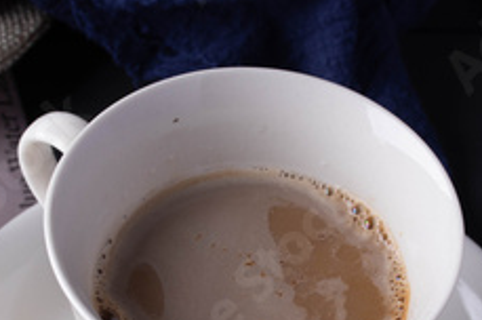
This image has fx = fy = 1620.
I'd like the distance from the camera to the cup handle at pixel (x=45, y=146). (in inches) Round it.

14 in

